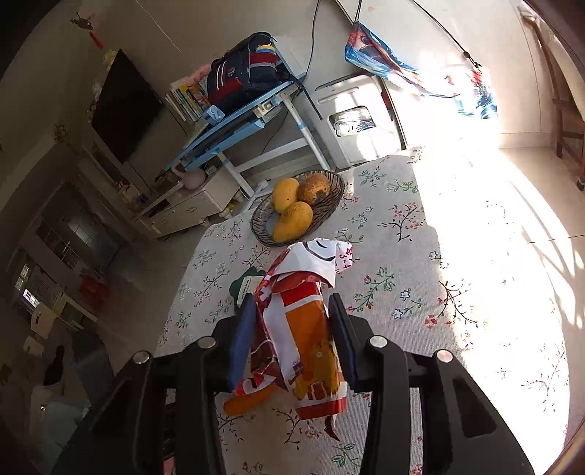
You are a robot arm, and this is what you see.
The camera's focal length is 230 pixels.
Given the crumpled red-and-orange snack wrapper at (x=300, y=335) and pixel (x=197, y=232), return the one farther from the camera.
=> Pixel (x=197, y=232)
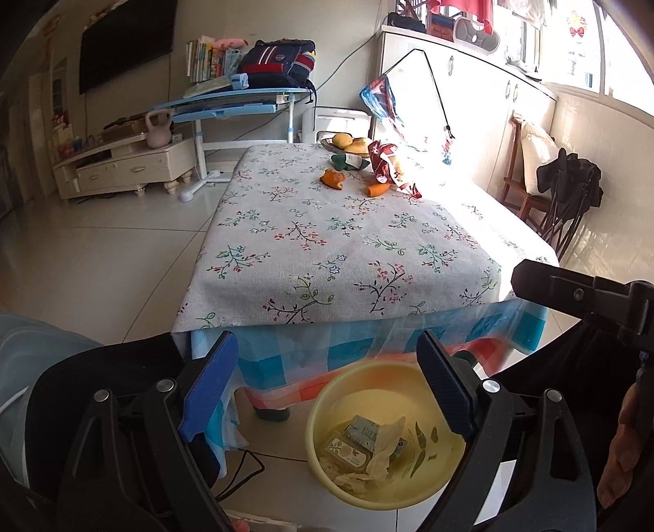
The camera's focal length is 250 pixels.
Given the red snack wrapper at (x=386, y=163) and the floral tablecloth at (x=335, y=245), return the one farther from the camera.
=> The red snack wrapper
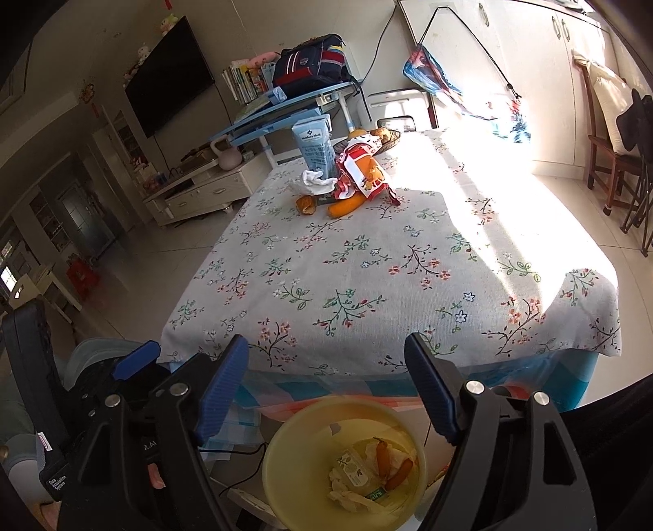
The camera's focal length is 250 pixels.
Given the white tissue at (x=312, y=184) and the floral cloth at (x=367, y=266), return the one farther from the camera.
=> The white tissue
